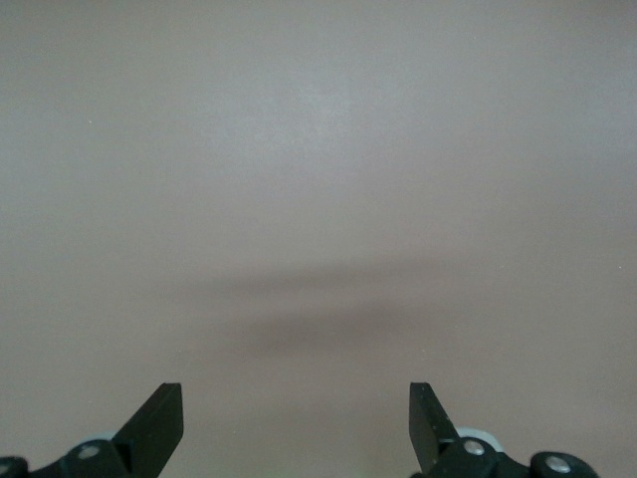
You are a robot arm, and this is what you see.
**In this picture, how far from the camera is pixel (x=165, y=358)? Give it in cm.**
62 centimetres

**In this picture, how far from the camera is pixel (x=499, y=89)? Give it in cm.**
56 centimetres

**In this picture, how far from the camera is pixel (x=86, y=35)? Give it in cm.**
54 centimetres

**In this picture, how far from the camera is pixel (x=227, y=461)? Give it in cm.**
65 centimetres

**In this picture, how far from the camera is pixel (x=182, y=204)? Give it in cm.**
58 centimetres

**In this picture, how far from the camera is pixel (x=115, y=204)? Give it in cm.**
58 centimetres

